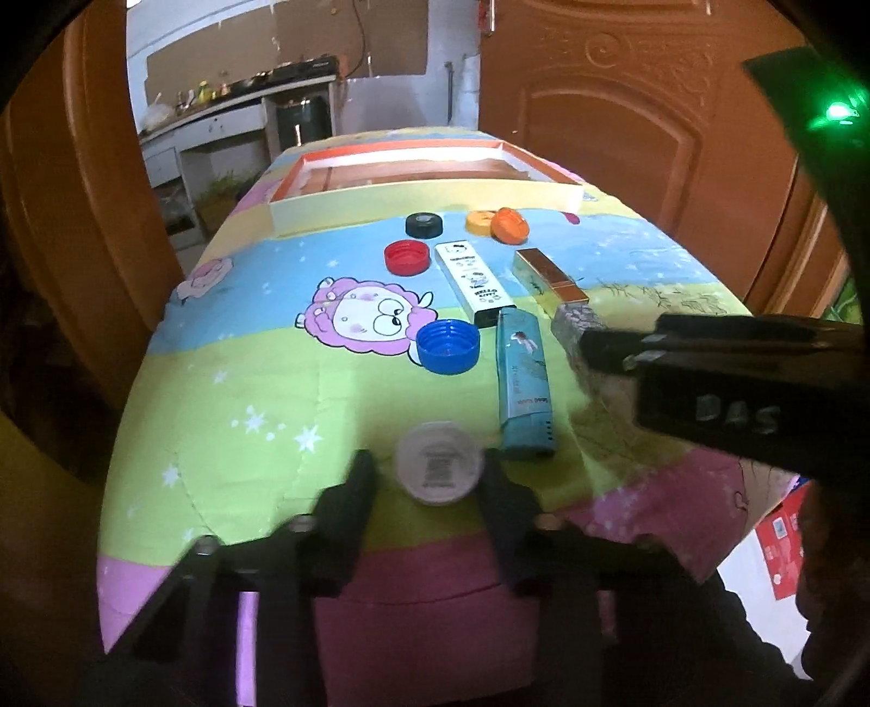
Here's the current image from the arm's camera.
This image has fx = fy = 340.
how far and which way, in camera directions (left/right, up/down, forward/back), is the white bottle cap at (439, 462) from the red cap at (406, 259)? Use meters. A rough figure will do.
0.02 metres right, then 0.11 metres down, then 0.10 metres back.
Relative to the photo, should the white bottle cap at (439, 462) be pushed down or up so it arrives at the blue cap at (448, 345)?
Up.
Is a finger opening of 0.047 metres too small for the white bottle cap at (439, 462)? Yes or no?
No.
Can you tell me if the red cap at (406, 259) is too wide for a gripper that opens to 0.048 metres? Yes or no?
No.
